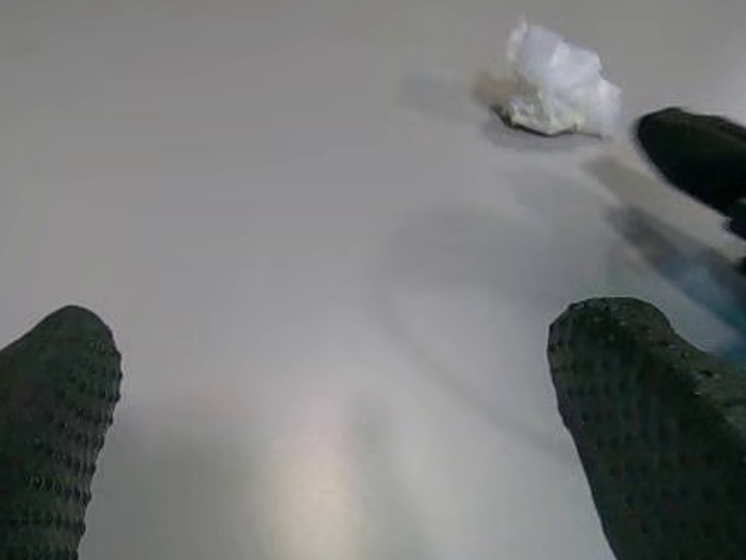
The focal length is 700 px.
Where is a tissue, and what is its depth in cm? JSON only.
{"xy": [555, 82], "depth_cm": 34.2}
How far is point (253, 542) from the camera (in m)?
0.177
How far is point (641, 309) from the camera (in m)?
0.087
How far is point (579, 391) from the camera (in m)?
0.093
